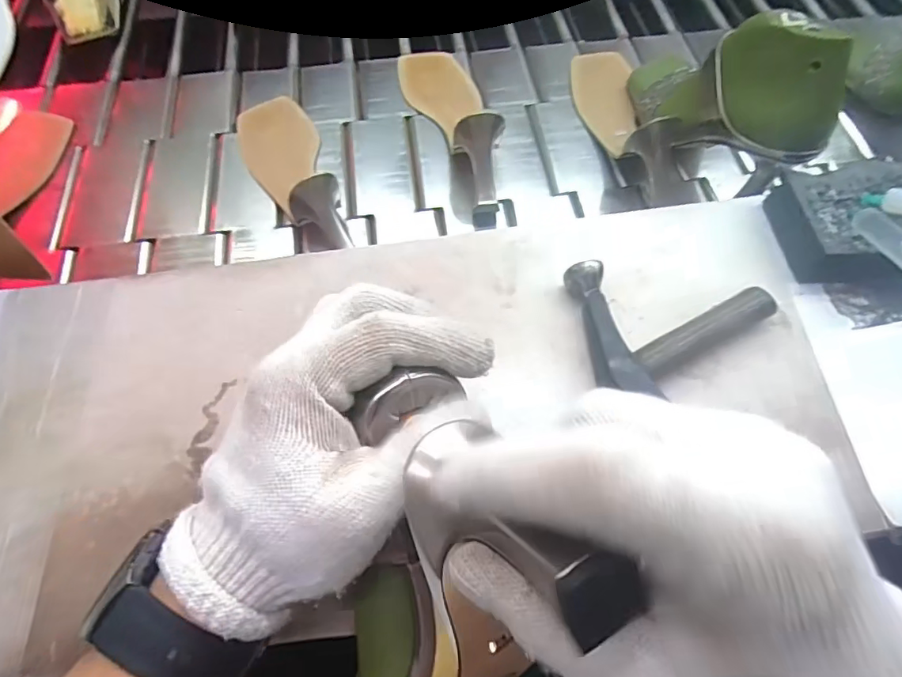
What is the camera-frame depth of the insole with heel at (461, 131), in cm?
48.9
